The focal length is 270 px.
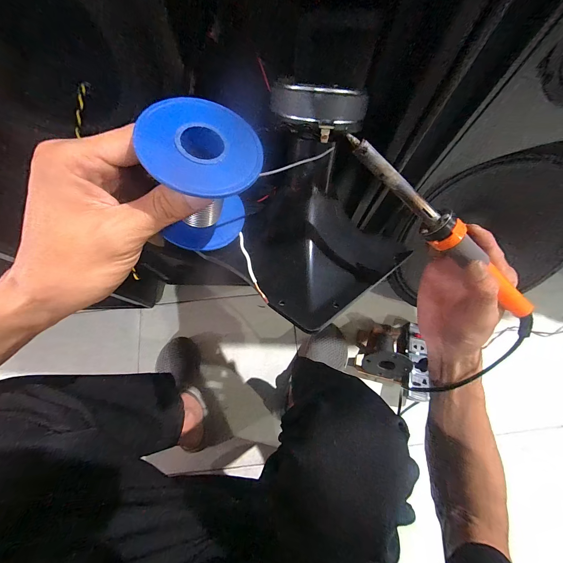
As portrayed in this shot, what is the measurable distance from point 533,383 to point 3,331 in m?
1.101

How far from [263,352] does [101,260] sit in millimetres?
585

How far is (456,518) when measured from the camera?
30.5 cm

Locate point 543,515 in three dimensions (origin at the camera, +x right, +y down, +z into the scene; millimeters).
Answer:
(717, 640, 734)

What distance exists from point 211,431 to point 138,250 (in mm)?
592

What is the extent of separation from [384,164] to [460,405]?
0.270m

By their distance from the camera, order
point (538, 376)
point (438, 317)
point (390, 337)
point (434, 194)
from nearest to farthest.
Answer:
point (438, 317), point (434, 194), point (390, 337), point (538, 376)

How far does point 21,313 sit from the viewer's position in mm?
151

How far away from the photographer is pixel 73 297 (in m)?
0.151

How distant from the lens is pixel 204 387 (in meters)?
0.648

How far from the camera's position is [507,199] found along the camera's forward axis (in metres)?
0.513

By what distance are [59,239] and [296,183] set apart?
184 millimetres

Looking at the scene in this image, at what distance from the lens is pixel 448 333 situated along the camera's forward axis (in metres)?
0.264

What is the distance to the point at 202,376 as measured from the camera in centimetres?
65.4

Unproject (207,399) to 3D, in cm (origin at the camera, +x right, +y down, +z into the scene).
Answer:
(-17.6, 28.3, 64.1)

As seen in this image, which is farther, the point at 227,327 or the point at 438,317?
the point at 227,327

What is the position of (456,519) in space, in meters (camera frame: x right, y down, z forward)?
(0.198, 0.270, 0.304)

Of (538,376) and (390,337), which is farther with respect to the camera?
(538,376)

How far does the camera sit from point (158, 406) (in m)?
0.470

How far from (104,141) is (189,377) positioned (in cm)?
60.2

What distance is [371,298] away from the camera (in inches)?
28.90

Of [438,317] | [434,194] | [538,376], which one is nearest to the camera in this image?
[438,317]

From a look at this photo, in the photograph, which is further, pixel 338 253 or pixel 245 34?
pixel 245 34
